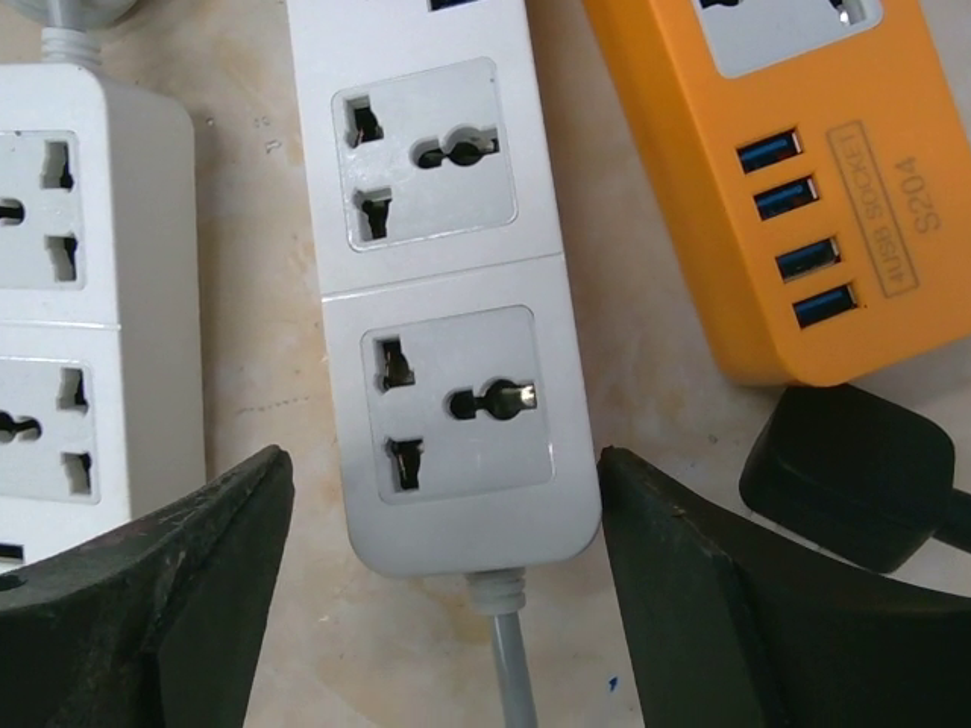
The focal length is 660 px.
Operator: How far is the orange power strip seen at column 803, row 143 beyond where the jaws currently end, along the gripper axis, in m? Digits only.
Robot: 0.030
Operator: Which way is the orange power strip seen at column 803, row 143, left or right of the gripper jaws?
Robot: right
